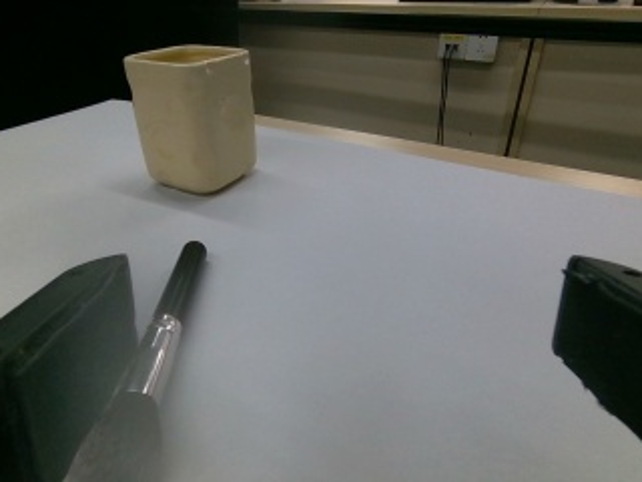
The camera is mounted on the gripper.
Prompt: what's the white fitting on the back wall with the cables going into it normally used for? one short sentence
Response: It's a wall socket, used to plug in electrical devices or cables.

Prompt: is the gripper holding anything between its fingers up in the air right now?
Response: No, nothing is held up.

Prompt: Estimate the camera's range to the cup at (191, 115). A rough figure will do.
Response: Looking through the camera, the cup at (191, 115) is about 0.3 meters away.

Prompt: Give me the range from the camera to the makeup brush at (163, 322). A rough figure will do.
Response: Seen from the camera, the makeup brush at (163, 322) lies at a depth of 0.2 meters.

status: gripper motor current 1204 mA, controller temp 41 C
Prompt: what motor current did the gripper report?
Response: 1204 mA

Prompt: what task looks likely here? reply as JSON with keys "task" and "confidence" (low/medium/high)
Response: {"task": "pick up the brush and put it in the cup", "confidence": "medium"}

